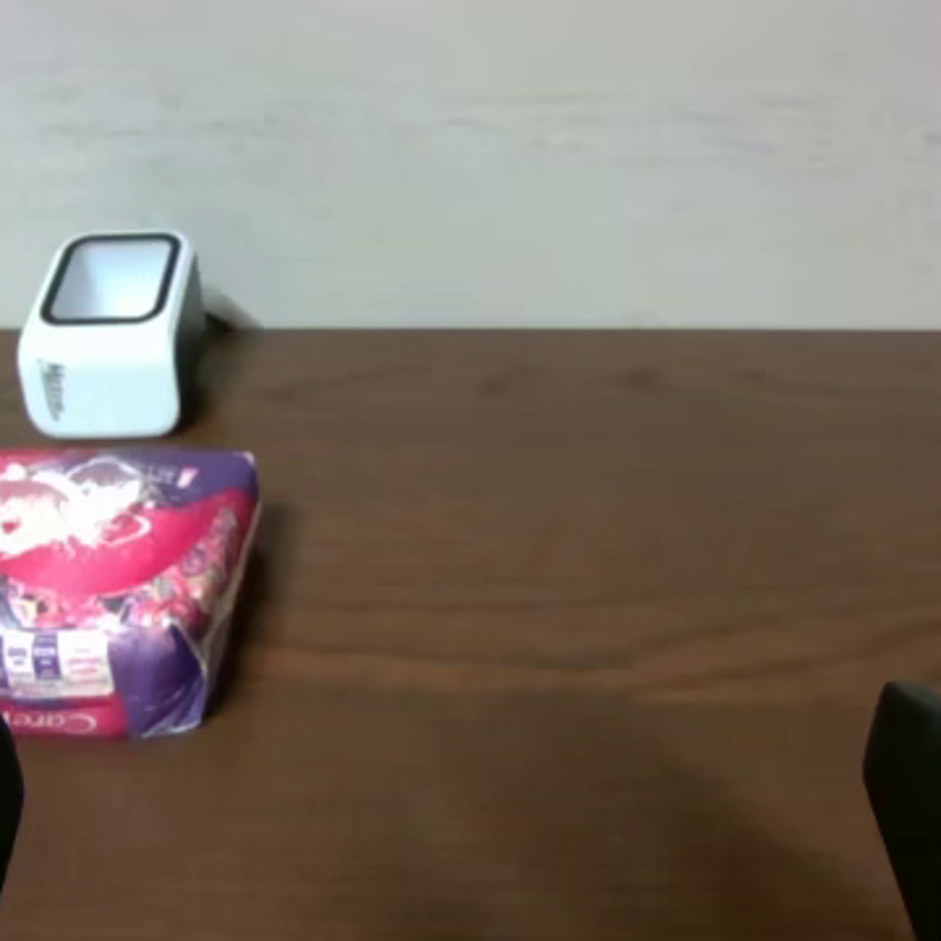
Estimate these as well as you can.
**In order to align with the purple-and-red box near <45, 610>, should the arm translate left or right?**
Left.

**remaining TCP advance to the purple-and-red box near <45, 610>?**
Approx. 163 mm.

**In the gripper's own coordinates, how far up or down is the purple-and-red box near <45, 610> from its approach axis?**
89 mm down.

